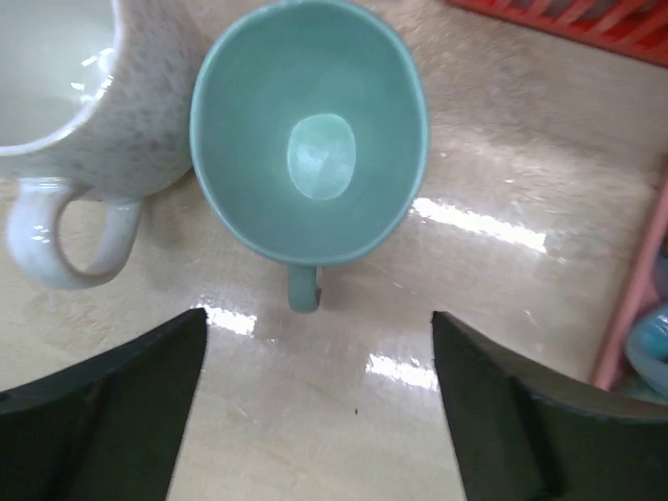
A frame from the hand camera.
* **measured fingertip distance to the pink tray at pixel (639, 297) (meters):** 0.159
* **measured fingertip distance to the teal mug (meters):** 0.100
